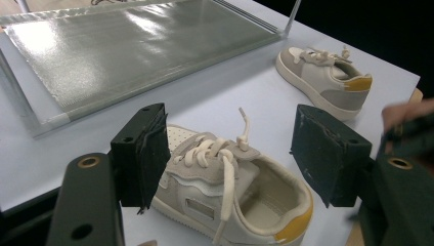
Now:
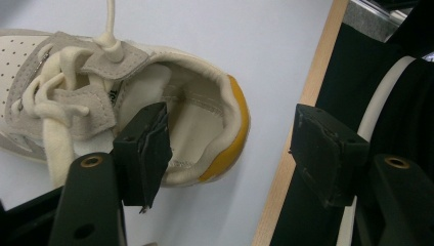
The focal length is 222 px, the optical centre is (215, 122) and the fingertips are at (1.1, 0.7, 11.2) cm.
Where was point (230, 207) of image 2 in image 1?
out of view
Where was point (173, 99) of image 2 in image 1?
[249, 195]
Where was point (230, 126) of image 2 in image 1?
[303, 203]
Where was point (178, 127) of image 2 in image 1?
[249, 213]
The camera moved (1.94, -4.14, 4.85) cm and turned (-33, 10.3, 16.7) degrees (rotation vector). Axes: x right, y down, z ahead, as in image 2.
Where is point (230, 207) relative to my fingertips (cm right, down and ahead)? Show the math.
Same point in image 1: out of view, so can't triangulate
Depth by eye ≈ 14.9 cm
Right of the camera = (x − centre x) × depth ÷ focal length = (230 − 215) × 14.9 ÷ 222 = 1.0 cm
Down from the camera = (y − centre y) × depth ÷ focal length = (207 − 122) × 14.9 ÷ 222 = 5.7 cm
Offset = (right, down, depth) − fingertips = (1.0, 5.7, 14.9) − (1.1, 0.7, 11.2) = (-0.1, 5.0, 3.7) cm
If I closed now, would that point be between the fingertips? no
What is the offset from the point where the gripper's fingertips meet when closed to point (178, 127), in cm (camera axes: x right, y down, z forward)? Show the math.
Same point in image 1: (249, 213)
Lens distortion: small
Without the rotation = (249, 213) rotated by (33, -10.3, -16.7) degrees = (212, 74)
Parallax in y = 74 − 127 = -53 px
Pixels from centre = 74 − 122 = -48 px
Depth = (focal length × move down − pixels from centre × move ahead) ÷ parallax = (222 × (-4.14) − (-48) × 4.85) ÷ (-53) = (-919.08 − (-232.8)) ÷ (-53) = -686.28 ÷ (-53) = 12.9 cm
Right of the camera = (x − centre x) × depth ÷ focal length = (178 − 215) × 12.9 ÷ 222 = -2.1 cm
Down from the camera = (y − centre y) × depth ÷ focal length = (127 − 122) × 12.9 ÷ 222 = 0.3 cm
Offset = (right, down, depth) − fingertips = (-2.1, 0.3, 12.9) − (1.1, 0.7, 11.2) = (-3.2, -0.4, 1.7) cm
If I closed now, would that point be between the fingertips? no
